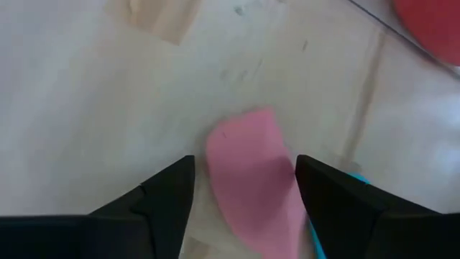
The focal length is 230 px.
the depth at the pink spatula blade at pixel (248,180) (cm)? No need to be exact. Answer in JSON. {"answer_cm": 11}
